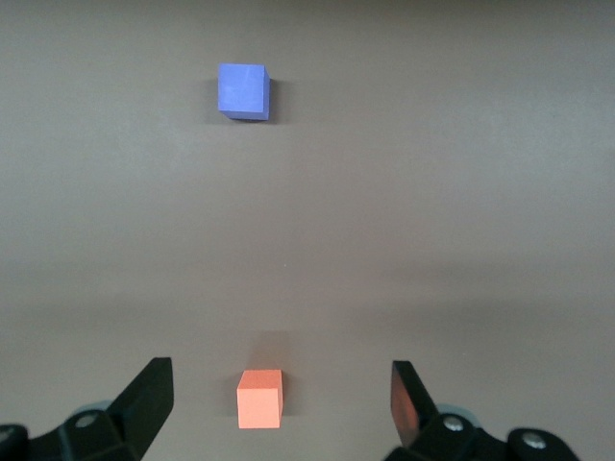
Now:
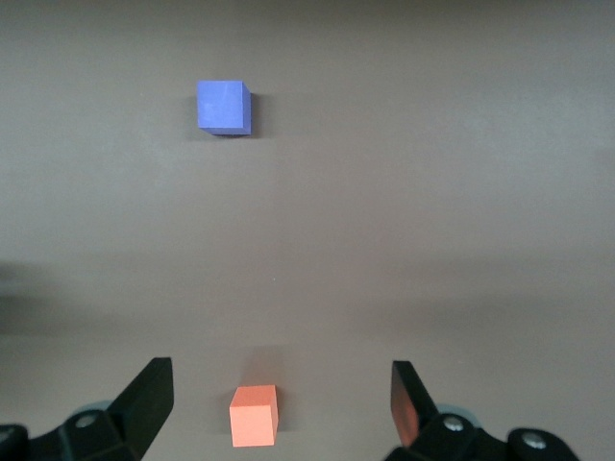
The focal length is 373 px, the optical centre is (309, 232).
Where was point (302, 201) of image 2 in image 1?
[316, 188]
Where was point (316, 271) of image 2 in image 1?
[327, 258]
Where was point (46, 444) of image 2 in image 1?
on the gripper
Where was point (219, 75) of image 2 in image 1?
[239, 59]
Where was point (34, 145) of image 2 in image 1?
[50, 122]
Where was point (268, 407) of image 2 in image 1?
[275, 390]
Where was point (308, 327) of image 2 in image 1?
[317, 313]
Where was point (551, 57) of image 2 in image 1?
[569, 55]
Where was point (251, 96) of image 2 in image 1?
[270, 82]
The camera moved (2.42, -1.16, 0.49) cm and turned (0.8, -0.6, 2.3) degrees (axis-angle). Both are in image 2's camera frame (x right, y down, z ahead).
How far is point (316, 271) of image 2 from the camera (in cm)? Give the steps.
In image 1: (327, 258)
Lens distortion: small
With the camera's turn undone = (327, 258) rotated by (-0.8, 0.6, -2.3) degrees = (332, 262)
Shift in x = 332 − 316 = 16 px
Pixels from centre = 332 − 309 = 23 px
Depth = (focal length × move right − pixels from centre × move ahead) ÷ shift = (373 × 2.42 − 23 × 0.49) ÷ 16 = (902.66 − 11.27) ÷ 16 = 891.39 ÷ 16 = 55.7 cm
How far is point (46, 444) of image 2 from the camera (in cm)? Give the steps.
In image 1: it moves with the camera, so can't triangulate
Depth ≈ 10.3 cm
